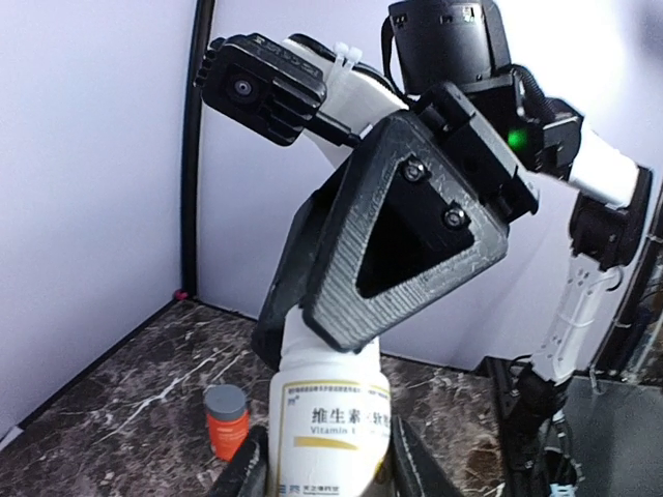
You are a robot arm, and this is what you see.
please estimate depth for the white bottle at <330, 413>
(Unit: centimeters) A rough figure will do. Say it as you would aloud.
eight centimetres
Of the point at <401, 456> and the point at <176, 314>, which sits deeper in the scene?
the point at <176, 314>
Estimate the true distance between the point at <176, 314> and the white bottle at <330, 413>. (Unit: centimeters) A rough figure will do. Say it as you would aloud.
seventy-three centimetres
Give the 3D distance separating the point at <232, 331> and the point at <146, 126>. (Unit: centimeters) A rough figure will do. Say it as you would aloud.
forty-four centimetres
Work out how far the point at <132, 290> is from the camera's viewpoint. (Unit: centimeters) A rough figure will do. Say it as you would aloud.
sixty-five centimetres
In terms of distance to the camera, which is greater: the point at <232, 331> or the point at <428, 288>?
the point at <232, 331>
Estimate the distance that separates the point at <606, 367> and the point at <401, 456>. (Unit: centimeters) A rough figure will do. Say it as you would aloud.
eighty-nine centimetres
distance from camera to the point at <146, 126>? (Unit: centimeters) A rough figure will do. Say it as you would aloud.
fifty-nine centimetres
